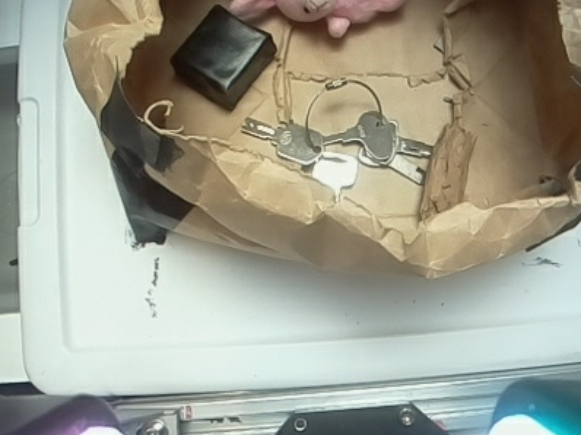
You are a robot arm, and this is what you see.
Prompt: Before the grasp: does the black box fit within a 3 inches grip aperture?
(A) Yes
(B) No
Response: A

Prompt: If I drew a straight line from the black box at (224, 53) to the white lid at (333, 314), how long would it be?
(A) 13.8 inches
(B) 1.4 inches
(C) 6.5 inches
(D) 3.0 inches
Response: C

